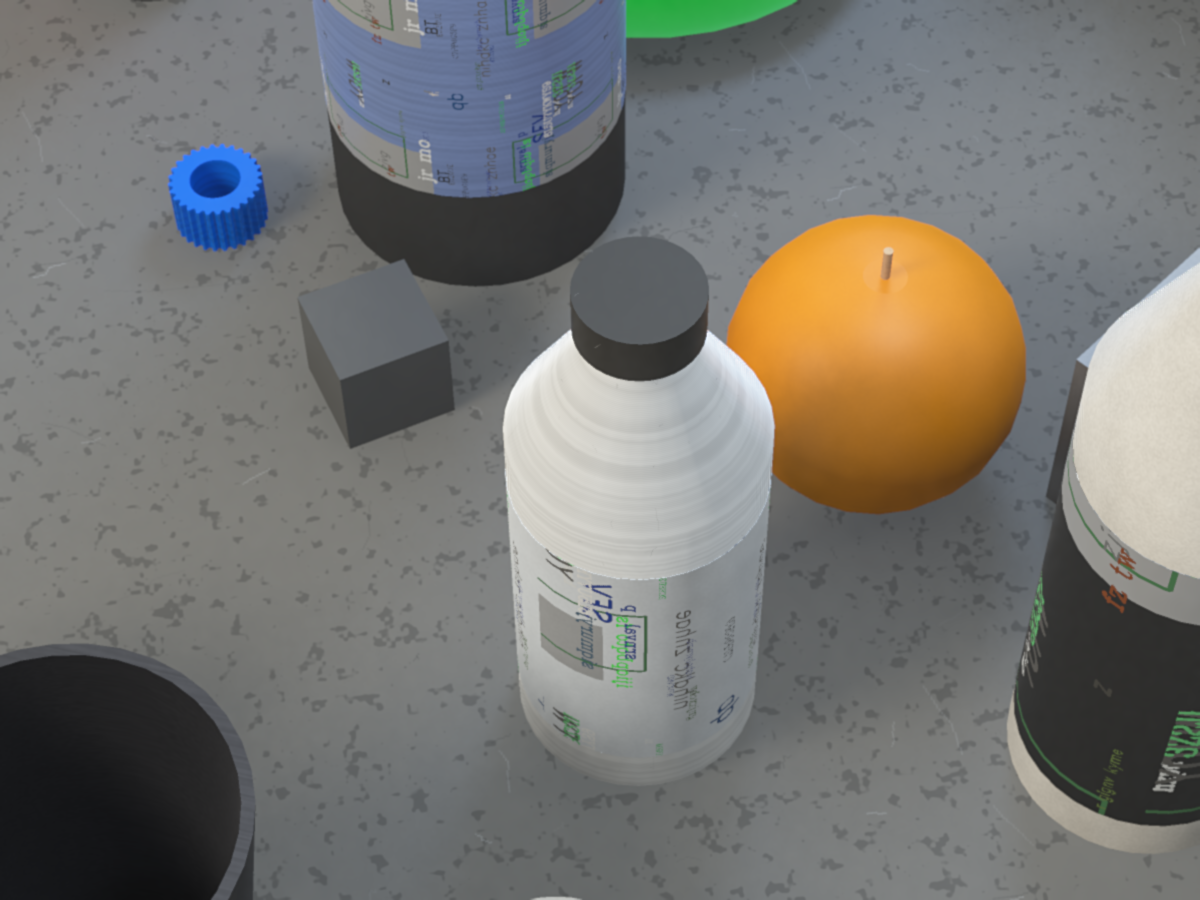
1. What distance separates the gear at pixel (218, 197) from the point at (984, 250)? Roughly is fine. Reply in plain English.
Around 23 cm.
2. Does the gear at pixel (218, 197) sit beyond the 100 cm mark from the camera? True or false?
False
3. The cube at pixel (377, 353) — depth? Roughly is fine. Reply in plain English.
Around 72 cm.
4. what is distance of the bottle at pixel (638, 523) to the camera
Roughly is fine. Reply in plain English.
The camera is 59 cm from the bottle at pixel (638, 523).
5. whats closer to the camera the point at (984, 250) or the point at (960, 326)
Reply in plain English.
The point at (960, 326) is closer.
6. Find the distance between the bottle at pixel (638, 523) and the cube at pixel (377, 353). Roughly is fine. Reply in plain English.
16 cm or so.
7. Report the depth difference of the point at (457, 275) with respect to the point at (9, 705). Roughly is fine. Reply in plain English.
The point at (457, 275) is 18 cm farther back.
